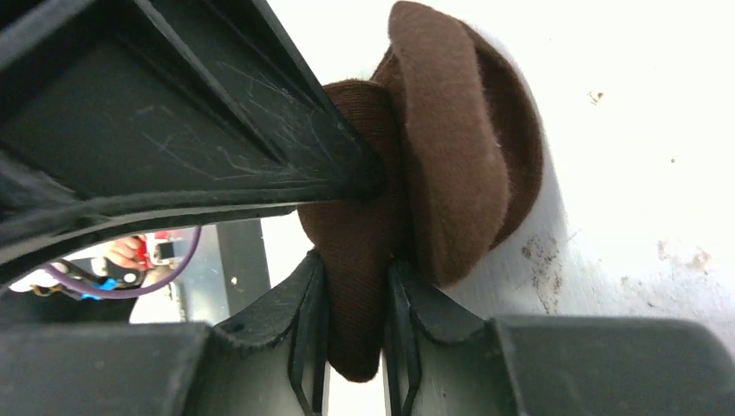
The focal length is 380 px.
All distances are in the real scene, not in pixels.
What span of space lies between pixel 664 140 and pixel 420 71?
0.176 ft

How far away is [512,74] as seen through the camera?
0.101m

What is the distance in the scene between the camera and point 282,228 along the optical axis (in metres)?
0.258

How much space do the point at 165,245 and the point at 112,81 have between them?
0.751m

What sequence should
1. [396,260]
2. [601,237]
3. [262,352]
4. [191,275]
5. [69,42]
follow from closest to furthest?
[262,352] → [69,42] → [601,237] → [396,260] → [191,275]

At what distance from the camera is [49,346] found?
0.032 meters

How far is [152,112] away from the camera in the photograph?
0.269 feet

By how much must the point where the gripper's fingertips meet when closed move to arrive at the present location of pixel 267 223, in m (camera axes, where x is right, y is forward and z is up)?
(-0.070, 0.132, 0.007)

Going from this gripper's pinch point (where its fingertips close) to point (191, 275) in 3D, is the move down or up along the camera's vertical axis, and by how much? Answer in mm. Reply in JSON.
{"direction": "down", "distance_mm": 90}

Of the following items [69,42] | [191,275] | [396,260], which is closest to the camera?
[69,42]

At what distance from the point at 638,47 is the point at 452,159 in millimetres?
47

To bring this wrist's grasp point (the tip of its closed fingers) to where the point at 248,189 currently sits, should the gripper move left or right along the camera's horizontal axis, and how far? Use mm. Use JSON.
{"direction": "left", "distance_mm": 25}

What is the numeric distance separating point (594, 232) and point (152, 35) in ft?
0.361

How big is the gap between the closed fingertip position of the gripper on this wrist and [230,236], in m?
0.257

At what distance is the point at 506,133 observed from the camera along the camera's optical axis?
10.3cm

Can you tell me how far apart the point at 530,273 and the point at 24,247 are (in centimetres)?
11.6

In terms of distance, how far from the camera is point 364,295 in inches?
4.62

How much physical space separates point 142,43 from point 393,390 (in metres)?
0.107

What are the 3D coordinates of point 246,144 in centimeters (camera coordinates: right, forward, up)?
(-2.9, 9.4, 1.6)

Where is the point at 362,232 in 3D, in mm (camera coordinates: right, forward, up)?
(-1, 119, -8)

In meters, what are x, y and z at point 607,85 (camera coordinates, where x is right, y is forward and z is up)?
(0.056, 0.086, 0.028)

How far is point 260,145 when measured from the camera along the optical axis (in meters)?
0.095

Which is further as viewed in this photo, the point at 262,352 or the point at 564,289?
the point at 564,289

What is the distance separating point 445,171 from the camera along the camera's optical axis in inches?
3.39

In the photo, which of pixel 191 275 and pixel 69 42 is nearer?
pixel 69 42

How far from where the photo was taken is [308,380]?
8.0 cm
